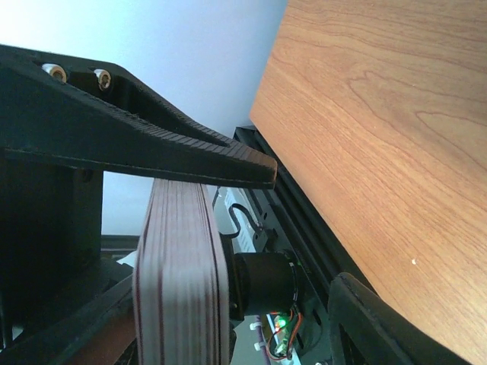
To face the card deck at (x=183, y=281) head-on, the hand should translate 0.012 m left and 0.029 m up.
